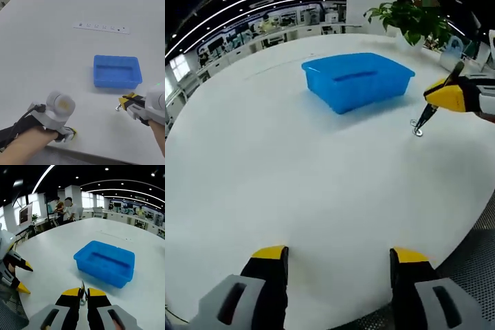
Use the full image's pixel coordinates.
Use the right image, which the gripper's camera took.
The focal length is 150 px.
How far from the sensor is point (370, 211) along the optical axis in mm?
132

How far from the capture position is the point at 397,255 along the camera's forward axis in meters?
0.080

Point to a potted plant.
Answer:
(412, 17)

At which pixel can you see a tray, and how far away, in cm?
(357, 79), 15.4 cm

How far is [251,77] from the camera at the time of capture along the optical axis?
338 mm

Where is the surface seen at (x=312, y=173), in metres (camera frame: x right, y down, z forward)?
(-0.019, 0.009, 0.158)

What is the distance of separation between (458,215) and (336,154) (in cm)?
17.1

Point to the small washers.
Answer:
(417, 131)

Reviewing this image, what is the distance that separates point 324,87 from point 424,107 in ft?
0.604

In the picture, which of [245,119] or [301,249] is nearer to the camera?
[301,249]

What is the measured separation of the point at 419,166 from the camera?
0.154 metres

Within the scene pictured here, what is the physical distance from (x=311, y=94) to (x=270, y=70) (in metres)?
0.232

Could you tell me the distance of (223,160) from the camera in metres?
0.180

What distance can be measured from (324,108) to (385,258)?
213mm

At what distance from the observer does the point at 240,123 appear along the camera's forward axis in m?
0.219

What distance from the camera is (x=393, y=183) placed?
0.476 feet

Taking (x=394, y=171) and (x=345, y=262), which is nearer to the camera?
(x=345, y=262)

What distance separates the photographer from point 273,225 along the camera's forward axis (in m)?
0.130

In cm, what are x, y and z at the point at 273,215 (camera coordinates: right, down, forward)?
(-5.9, 5.1, 13.6)

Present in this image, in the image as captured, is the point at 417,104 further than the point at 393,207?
Yes
